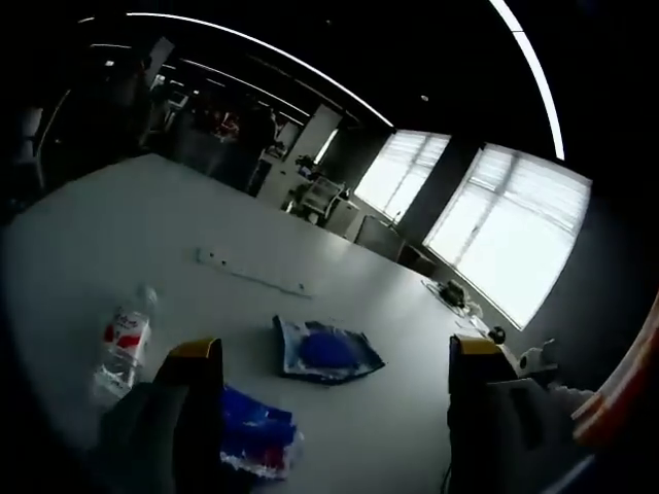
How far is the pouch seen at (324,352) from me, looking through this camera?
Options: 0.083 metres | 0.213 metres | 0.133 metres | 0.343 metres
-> 0.343 metres
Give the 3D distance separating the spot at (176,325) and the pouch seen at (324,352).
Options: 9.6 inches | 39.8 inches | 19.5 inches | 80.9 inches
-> 9.6 inches
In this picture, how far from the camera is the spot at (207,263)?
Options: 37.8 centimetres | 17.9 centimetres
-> 37.8 centimetres
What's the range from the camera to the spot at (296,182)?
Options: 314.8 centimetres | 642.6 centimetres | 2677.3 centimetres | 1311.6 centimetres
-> 314.8 centimetres
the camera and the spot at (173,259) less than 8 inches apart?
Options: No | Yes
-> No
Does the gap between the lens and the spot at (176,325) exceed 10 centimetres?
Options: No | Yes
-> Yes
